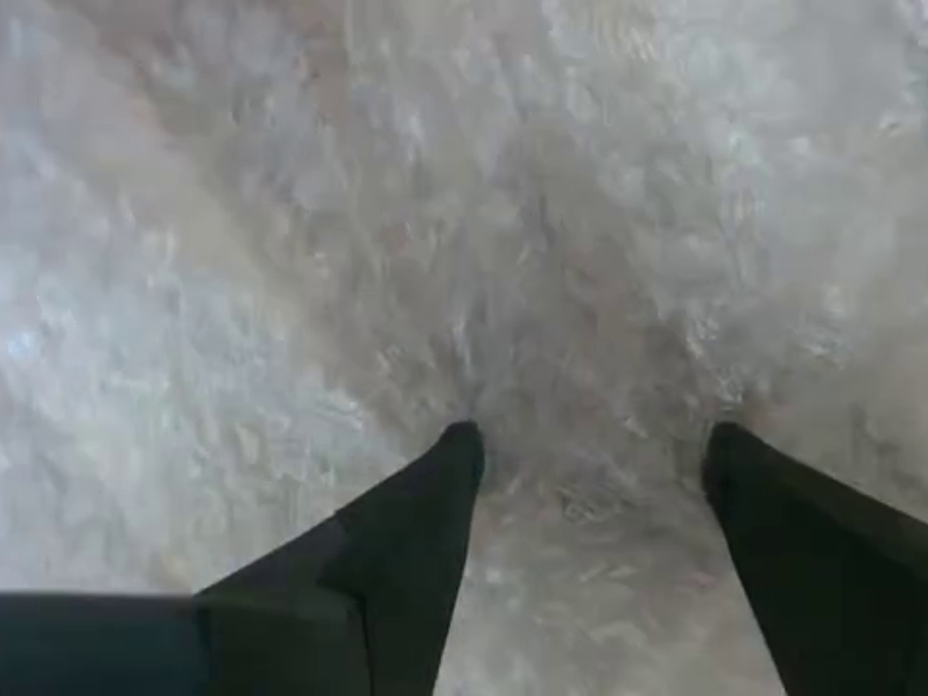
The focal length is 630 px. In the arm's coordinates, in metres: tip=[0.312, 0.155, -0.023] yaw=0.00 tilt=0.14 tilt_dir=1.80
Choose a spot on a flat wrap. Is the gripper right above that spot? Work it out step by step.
Flat wrap: at (579, 482)
Spot straight below the gripper: (594, 457)
Error right in the image: about -0.003 m
Error up in the image: about 0.000 m
Image right, in the arm's axes = (cos(yaw), sin(yaw)) = (cos(0.00), sin(0.00)) = (1.000, 0.000)
Image up, in the arm's axes = (-sin(yaw), cos(yaw)) = (0.000, 1.000)
Move = error right * image right + error up * image up = -0.003 * (1.000, 0.000) + 0.000 * (0.000, 1.000) = (-0.003, 0.000) m
Target = tip + move = (0.312, 0.155) + (-0.003, 0.000) = (0.309, 0.155) m
Distance to move = sqrt((-0.003)^2 + 0.000^2) = 0.003 m
Lined up (within 0.02 m)? 0.003 < 0.02, so yes
